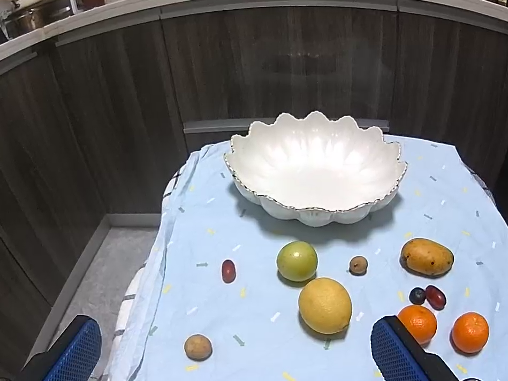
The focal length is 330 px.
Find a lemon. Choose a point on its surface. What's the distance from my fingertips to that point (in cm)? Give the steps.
Where the fingertips would meet: at (234, 310), depth ≈ 13.1 cm
Lemon: at (324, 301), depth ≈ 31.1 cm
Forward = object depth - fingertip depth = 31.1 - 13.1 = 18.0 cm
Right of the fingertips ≈ 8.8 cm
Down from the fingertips ≈ 4.1 cm
Distance = √(forward² + right² + down²) = √(18.0² + 8.8² + 4.1²) = 20.5 cm
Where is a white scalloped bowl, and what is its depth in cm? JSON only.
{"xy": [315, 171], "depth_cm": 56.1}
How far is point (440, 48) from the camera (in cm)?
63.0
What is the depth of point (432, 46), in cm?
63.3
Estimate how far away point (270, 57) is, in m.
0.743
